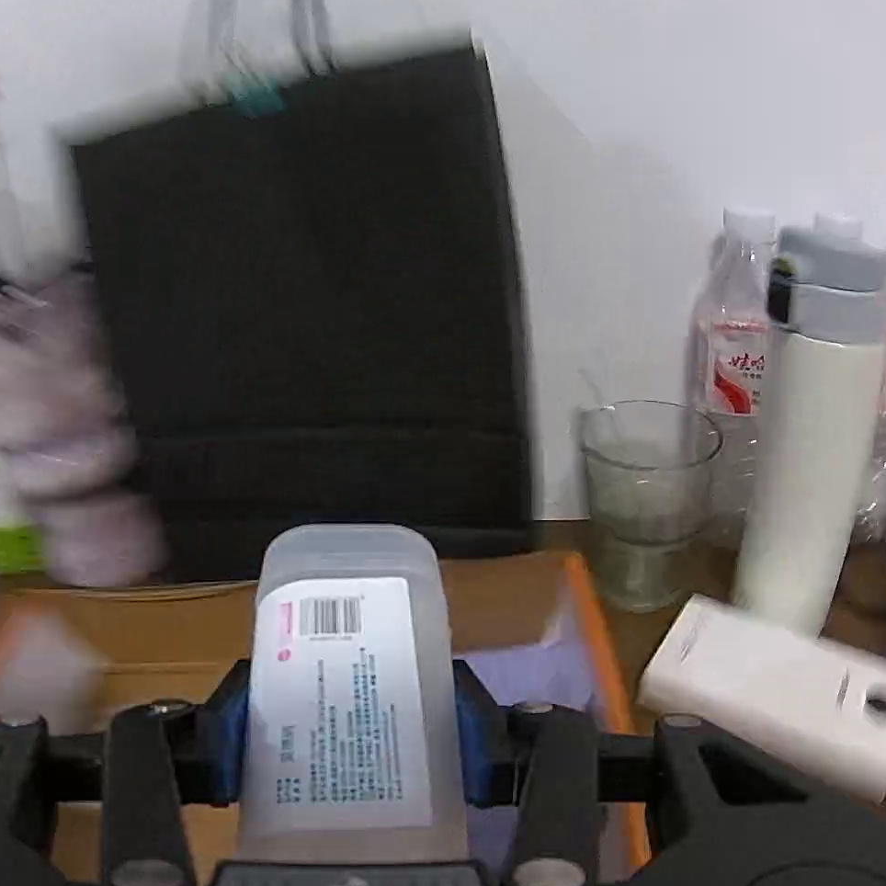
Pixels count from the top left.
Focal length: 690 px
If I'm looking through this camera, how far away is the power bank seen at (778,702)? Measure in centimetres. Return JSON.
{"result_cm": 28.0}

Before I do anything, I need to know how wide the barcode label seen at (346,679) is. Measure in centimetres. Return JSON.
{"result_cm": 2.9}

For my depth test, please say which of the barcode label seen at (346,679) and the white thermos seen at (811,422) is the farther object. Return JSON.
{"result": "white thermos"}

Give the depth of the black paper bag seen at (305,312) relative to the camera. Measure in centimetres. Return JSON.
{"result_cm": 35.6}

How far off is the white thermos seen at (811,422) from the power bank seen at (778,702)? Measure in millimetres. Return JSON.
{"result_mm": 137}

